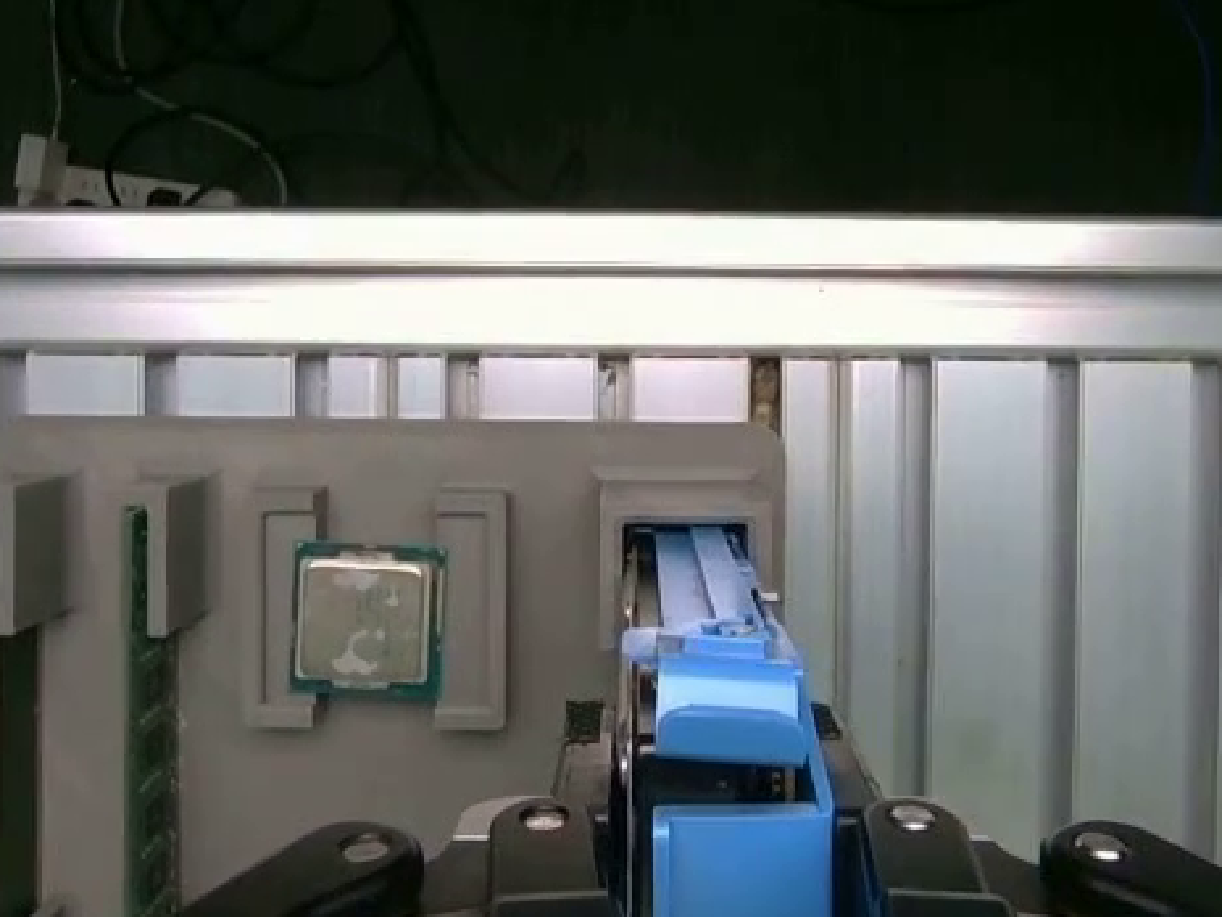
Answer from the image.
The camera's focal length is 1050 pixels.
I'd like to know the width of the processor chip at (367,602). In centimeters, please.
About 3.5 centimeters
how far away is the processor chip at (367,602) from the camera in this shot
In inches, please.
About 10.0 inches
